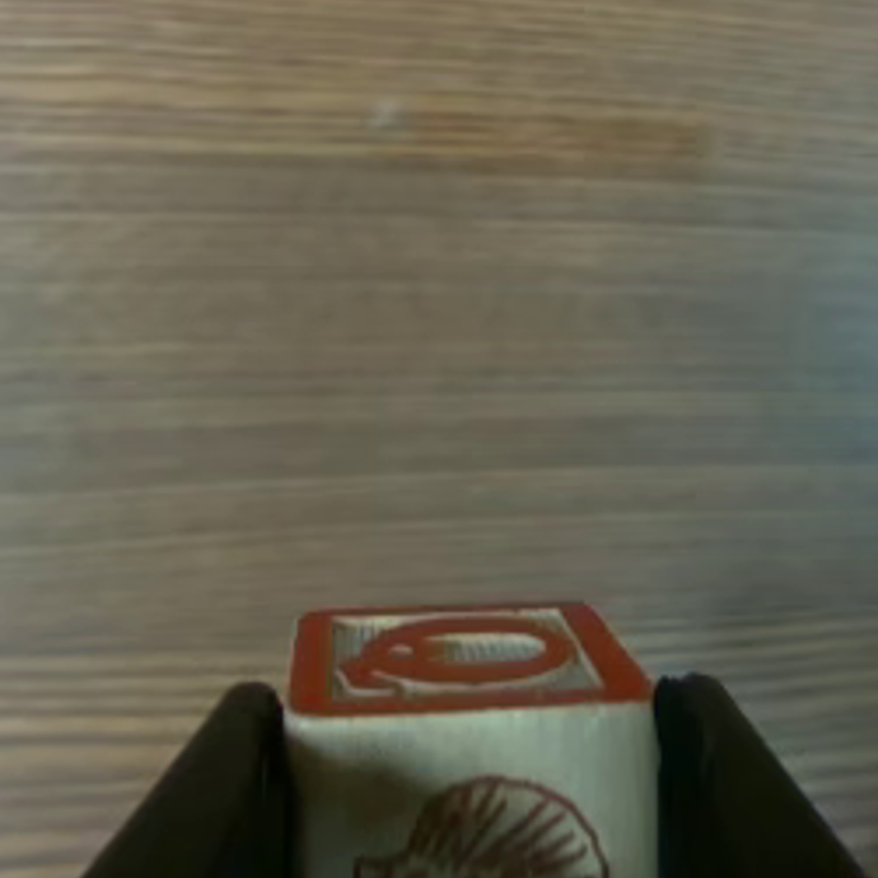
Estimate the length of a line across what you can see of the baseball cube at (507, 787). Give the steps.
True size ≈ 2.6 cm
Edges: (299, 787), (655, 787)
Size in pixels = 655 − 299 = 356 px
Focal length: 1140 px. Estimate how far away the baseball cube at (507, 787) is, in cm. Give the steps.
Depth = focal length × true size ÷ size in pixels = 1140 × 2.6 ÷ 356 = 8.3 cm
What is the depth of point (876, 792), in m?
0.337
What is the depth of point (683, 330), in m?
0.301
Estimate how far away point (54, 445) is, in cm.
26.3
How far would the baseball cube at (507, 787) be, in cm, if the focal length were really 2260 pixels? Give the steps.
Depth = focal length × true size ÷ size in pixels = 2260 × 2.6 ÷ 356 = 16.5 cm
